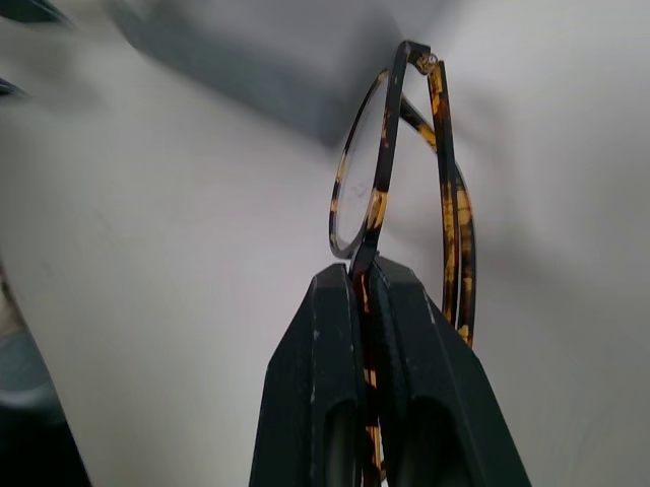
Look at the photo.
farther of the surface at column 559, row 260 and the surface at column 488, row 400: The surface at column 559, row 260.
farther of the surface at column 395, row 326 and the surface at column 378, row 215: The surface at column 378, row 215.
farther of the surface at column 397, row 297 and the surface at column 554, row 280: The surface at column 554, row 280.
